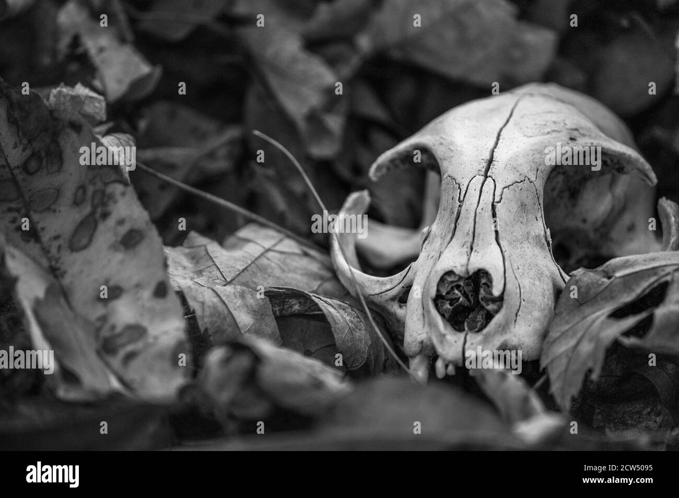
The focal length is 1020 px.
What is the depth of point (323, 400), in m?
0.146
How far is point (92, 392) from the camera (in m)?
0.153
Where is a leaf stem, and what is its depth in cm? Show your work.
Pixel: (229, 205)
Edges: (136, 163), (324, 250)
Span in the image = sqrt((324 - 136)^2 + (250 - 163)^2) = 207 px
Physical span ≈ 4.3 cm
Distance from the camera = focal length * physical span / span in the image = 1020 * 4.3 / 207 = 21.2 cm
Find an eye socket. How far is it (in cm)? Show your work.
Pixel: (581, 215)
Edges: (576, 268), (582, 172)
Span in the image = sqrt((582 - 576)^2 + (268 - 172)^2) = 96 px
Physical span ≈ 2.0 cm
Distance from the camera = focal length * physical span / span in the image = 1020 * 2.0 / 96 = 21.2 cm
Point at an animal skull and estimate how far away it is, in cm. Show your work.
Pixel: (499, 222)
Edges: (387, 320), (618, 119)
Span in the image = sqrt((618 - 387)^2 + (320 - 119)^2) = 306 px
Physical span ≈ 5.7 cm
Distance from the camera = focal length * physical span / span in the image = 1020 * 5.7 / 306 = 19.0 cm
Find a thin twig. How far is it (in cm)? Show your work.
Pixel: (340, 246)
Edges: (257, 129), (411, 376)
Span in the image = sqrt((411 - 257)^2 + (376 - 129)^2) = 291 px
Physical span ≈ 5.9 cm
Distance from the camera = focal length * physical span / span in the image = 1020 * 5.9 / 291 = 20.7 cm
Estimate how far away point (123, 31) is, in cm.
25.1
